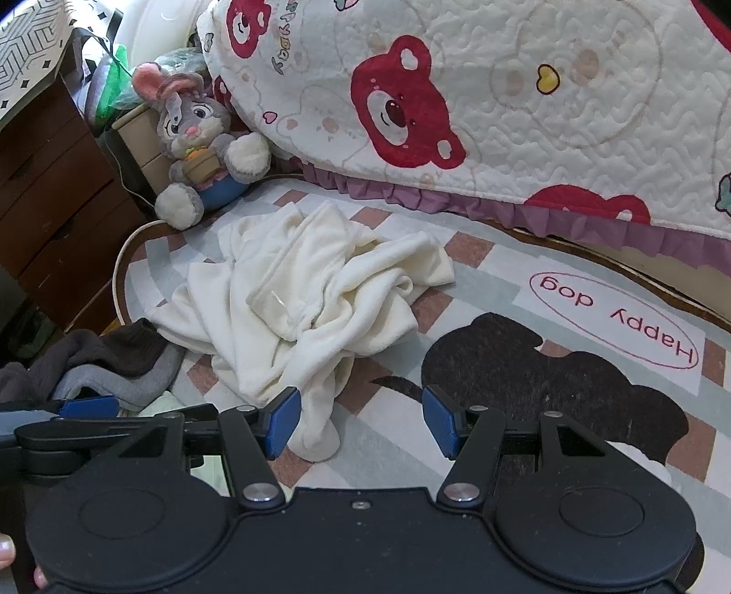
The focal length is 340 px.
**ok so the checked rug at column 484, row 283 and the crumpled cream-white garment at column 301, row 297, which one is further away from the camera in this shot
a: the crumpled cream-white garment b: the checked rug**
b: the checked rug

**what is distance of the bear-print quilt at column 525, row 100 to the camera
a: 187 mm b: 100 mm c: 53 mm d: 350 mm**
d: 350 mm

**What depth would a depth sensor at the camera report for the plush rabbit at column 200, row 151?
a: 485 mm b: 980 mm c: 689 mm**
c: 689 mm

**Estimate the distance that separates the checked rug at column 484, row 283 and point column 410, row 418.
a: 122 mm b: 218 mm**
b: 218 mm

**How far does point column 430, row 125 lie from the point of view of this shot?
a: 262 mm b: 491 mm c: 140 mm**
b: 491 mm

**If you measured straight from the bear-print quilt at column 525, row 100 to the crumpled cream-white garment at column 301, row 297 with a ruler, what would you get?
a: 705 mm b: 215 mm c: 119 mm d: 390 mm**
d: 390 mm

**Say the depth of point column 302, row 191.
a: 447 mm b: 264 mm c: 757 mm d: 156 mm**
c: 757 mm

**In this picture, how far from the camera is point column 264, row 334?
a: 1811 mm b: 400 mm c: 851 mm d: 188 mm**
b: 400 mm

